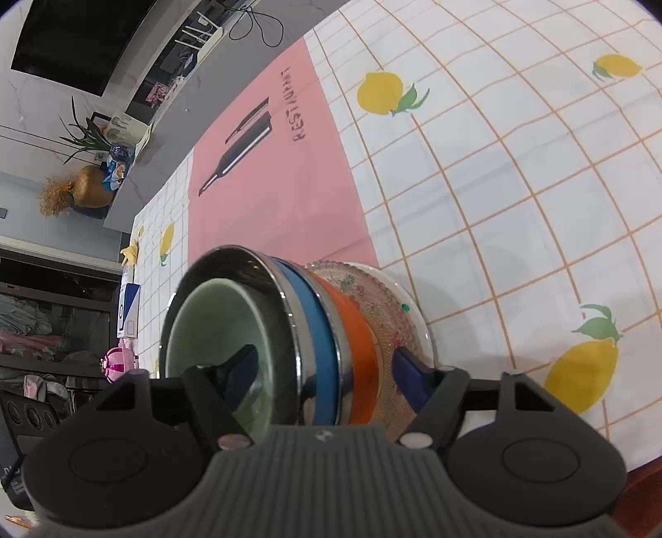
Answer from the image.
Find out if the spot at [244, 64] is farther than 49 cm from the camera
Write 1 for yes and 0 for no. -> 1
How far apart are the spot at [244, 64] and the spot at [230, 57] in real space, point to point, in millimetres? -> 80 mm.
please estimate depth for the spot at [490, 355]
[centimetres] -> 16.1 cm.
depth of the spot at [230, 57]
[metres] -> 1.100 m.
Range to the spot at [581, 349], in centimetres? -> 12.4 cm.
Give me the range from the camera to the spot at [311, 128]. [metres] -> 0.300 m.
